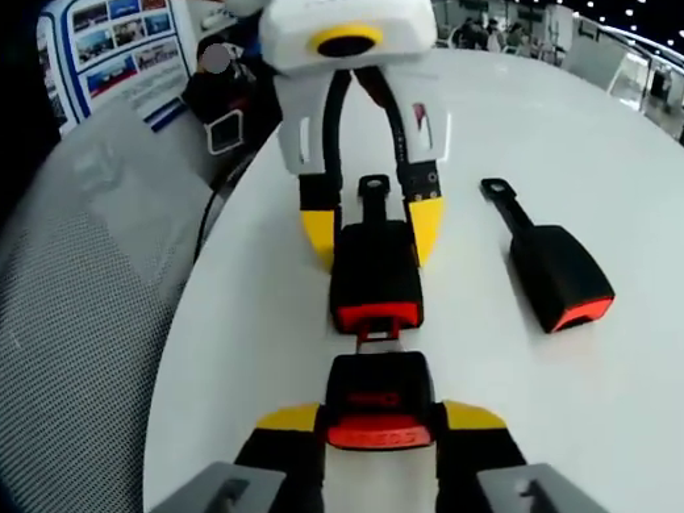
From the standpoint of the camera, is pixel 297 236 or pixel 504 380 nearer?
pixel 504 380

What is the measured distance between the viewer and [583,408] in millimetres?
92

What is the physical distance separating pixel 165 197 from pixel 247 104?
1.469m

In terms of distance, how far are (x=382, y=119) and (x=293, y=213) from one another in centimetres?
22.9

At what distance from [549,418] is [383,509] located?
0.098 metres

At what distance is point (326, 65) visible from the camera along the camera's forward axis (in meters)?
0.116

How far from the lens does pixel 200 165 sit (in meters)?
1.645

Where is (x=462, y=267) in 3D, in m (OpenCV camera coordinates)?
(0.081, 0.007, 0.175)

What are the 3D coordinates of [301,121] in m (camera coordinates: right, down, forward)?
(-0.025, -0.078, 0.148)

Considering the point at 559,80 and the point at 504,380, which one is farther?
the point at 559,80

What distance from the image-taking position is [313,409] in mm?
98

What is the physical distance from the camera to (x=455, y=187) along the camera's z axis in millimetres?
234

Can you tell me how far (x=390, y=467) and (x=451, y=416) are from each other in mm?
49

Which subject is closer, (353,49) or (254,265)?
(353,49)

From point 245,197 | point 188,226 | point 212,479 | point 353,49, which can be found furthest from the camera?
point 245,197

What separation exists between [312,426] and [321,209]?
0.396 ft

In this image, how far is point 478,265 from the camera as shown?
0.568ft

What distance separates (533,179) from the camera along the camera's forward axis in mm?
227

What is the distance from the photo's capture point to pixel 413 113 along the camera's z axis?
0.447ft

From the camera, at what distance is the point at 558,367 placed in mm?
113

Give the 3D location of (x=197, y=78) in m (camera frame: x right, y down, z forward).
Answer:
(-0.937, -1.136, 1.316)

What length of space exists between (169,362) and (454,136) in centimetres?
38.1

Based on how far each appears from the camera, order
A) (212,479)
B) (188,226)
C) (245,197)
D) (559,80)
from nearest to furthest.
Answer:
(212,479) < (188,226) < (245,197) < (559,80)
